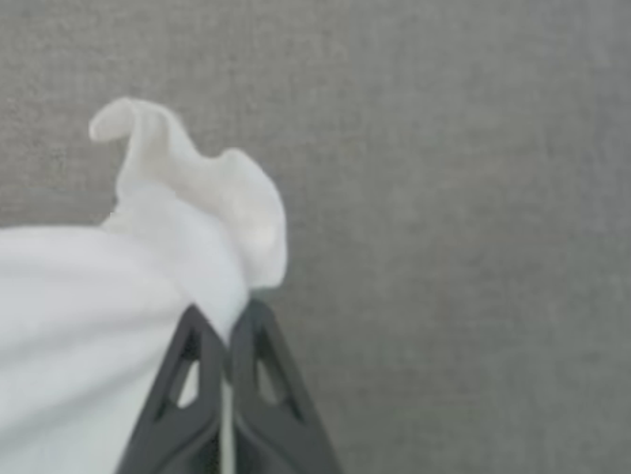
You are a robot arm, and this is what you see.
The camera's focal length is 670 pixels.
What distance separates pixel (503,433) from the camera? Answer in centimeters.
19.0 cm

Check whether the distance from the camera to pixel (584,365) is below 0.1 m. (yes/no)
no

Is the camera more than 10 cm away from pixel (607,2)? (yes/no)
yes

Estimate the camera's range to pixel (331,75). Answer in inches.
8.5 in

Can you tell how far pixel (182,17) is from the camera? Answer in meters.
0.222 m

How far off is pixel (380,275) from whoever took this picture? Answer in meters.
0.199 m

